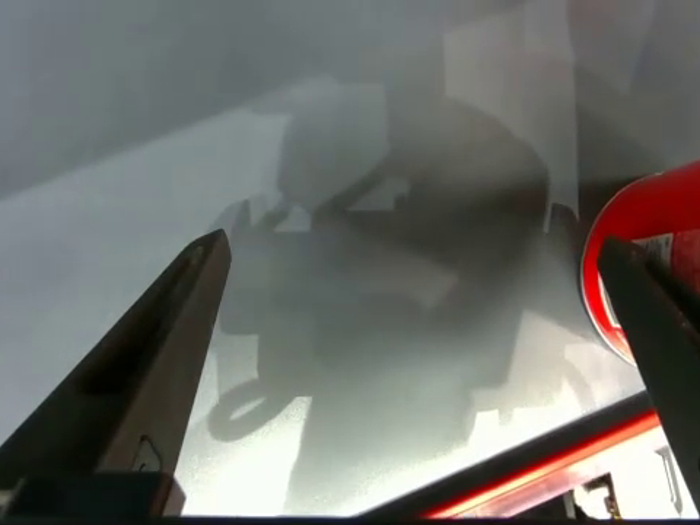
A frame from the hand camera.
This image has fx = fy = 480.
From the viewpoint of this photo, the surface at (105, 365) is 9.4 cm away.
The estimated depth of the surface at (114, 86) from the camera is 15.3 cm.
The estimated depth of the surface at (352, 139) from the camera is 15.2 cm.
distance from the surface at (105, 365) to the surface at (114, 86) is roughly 9.9 cm
